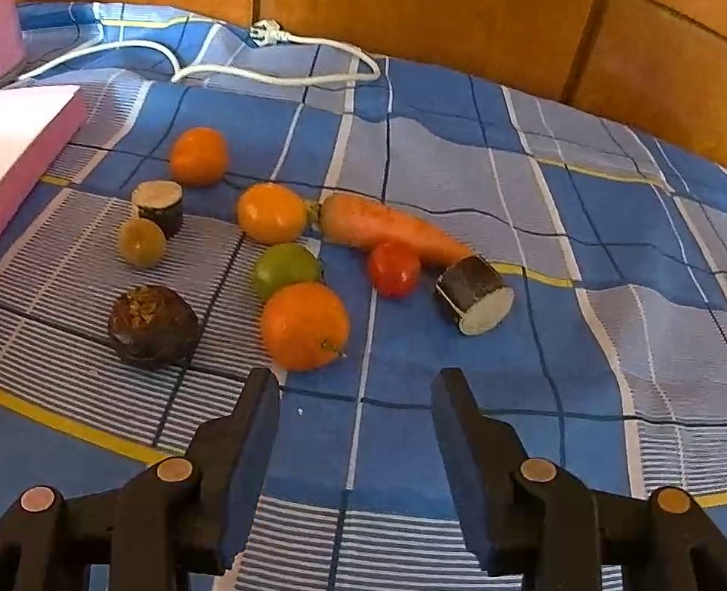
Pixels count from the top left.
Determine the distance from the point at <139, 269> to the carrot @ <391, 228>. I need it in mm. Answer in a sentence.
A straight line from the point at <139, 269> to the carrot @ <391, 228> would be 140mm long.
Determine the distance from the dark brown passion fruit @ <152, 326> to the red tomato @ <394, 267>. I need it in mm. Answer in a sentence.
A straight line from the dark brown passion fruit @ <152, 326> to the red tomato @ <394, 267> would be 123mm long.
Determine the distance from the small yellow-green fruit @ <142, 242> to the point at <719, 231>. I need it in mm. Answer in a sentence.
A straight line from the small yellow-green fruit @ <142, 242> to the point at <719, 231> would be 500mm long.
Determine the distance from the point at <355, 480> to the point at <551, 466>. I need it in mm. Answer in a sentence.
A straight line from the point at <355, 480> to the point at <551, 466> would be 111mm long.
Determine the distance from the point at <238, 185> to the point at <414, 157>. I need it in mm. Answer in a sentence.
A straight line from the point at <238, 185> to the point at <414, 157> would be 139mm long.
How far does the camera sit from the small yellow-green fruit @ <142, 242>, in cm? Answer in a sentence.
The depth of the small yellow-green fruit @ <142, 242> is 22.3cm.
